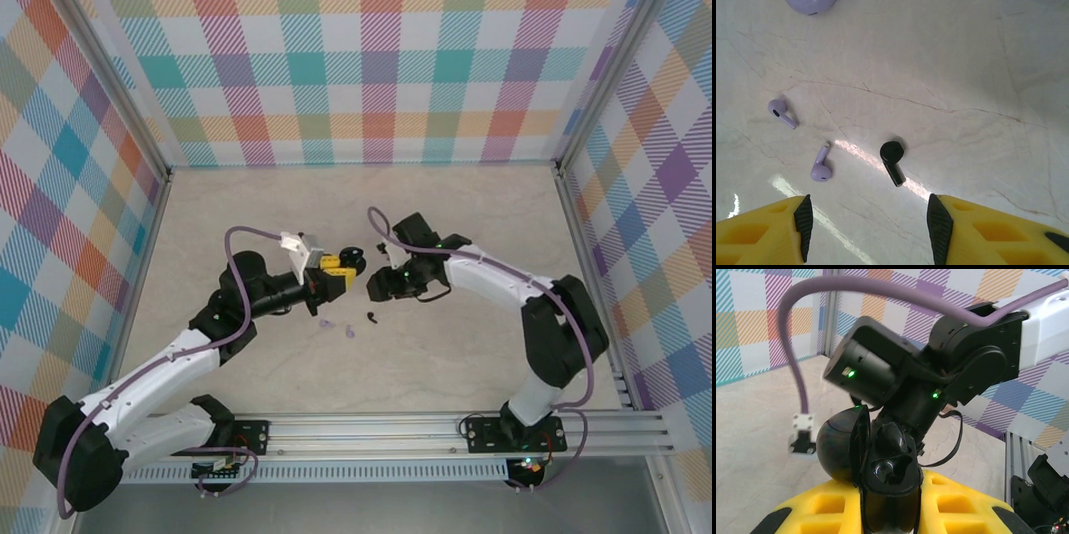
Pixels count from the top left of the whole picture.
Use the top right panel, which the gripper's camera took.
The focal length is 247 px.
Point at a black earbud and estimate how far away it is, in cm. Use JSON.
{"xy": [891, 155], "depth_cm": 16.8}
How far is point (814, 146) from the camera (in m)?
0.21
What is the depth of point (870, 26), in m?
0.17
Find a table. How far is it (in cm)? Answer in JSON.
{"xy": [950, 57], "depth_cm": 15.1}
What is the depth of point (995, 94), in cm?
14.2
